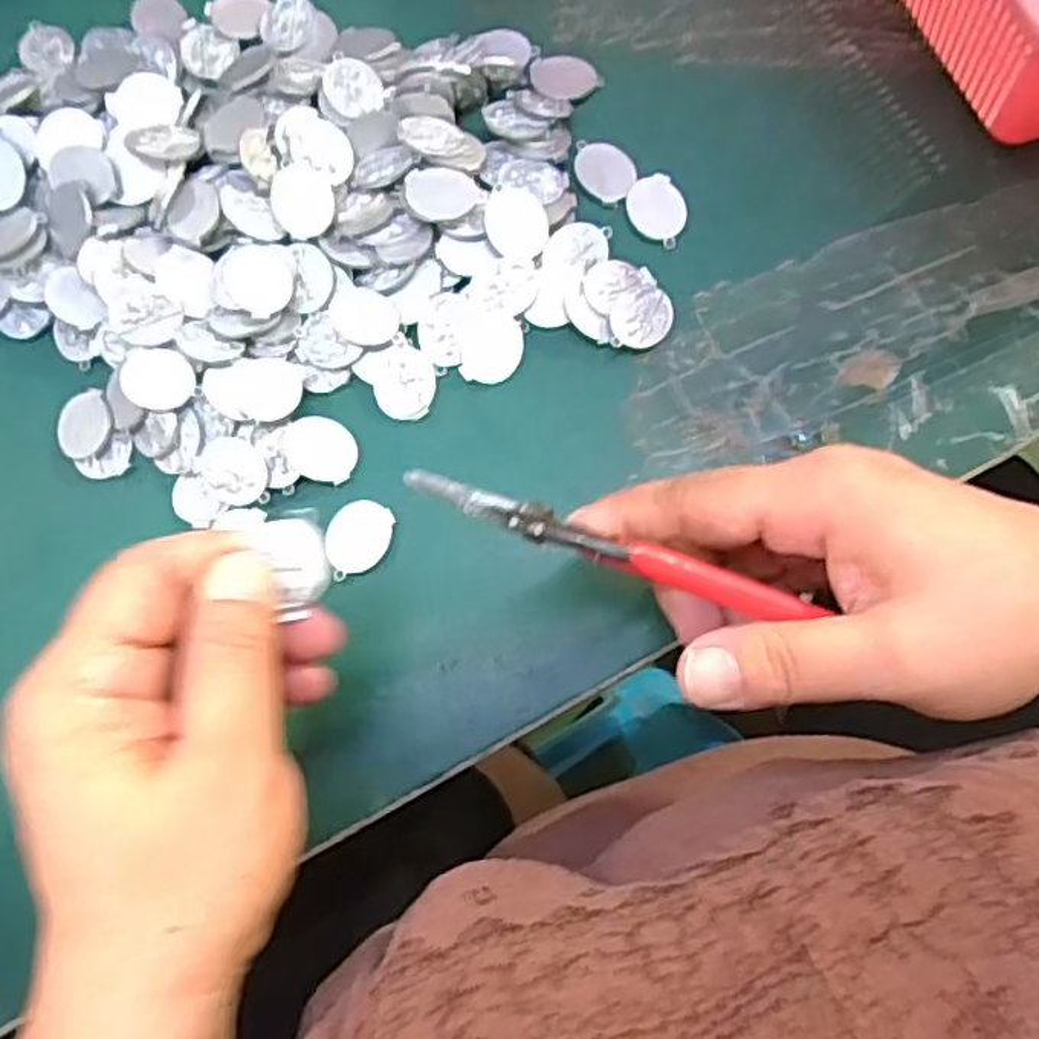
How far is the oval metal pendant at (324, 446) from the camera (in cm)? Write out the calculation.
Edges: (282, 449), (359, 450)
Physical size ≈ 2.7 cm
Apparent size = √((359 − 282)² + (450 − 449)²) = 77 px
Focal length ≈ 880 px
Distance from the camera = focal length × physical size ÷ apparent size = 880 × 2.7 ÷ 77 = 30.9 cm
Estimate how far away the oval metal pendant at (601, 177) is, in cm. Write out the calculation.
Edges: (573, 172), (637, 172)
Physical size ≈ 2.4 cm
Apparent size = 637 − 573 = 64 px
Distance from the camera = focal length × physical size ÷ apparent size = 880 × 2.4 ÷ 64 = 33.0 cm
